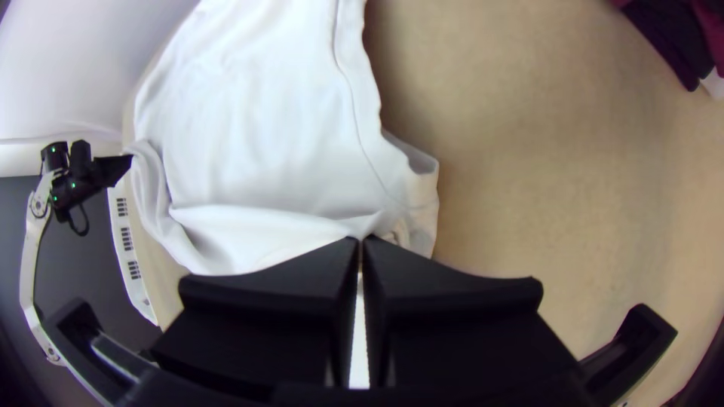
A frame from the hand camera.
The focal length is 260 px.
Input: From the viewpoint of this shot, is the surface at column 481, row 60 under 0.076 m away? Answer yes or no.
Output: no
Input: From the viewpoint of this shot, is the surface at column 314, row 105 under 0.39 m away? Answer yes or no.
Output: yes
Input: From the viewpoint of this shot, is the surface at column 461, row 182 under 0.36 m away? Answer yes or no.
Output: yes
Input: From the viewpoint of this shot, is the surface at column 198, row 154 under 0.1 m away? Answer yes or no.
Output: no
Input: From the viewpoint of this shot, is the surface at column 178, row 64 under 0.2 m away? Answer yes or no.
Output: no
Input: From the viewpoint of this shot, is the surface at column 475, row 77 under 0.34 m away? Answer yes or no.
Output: yes
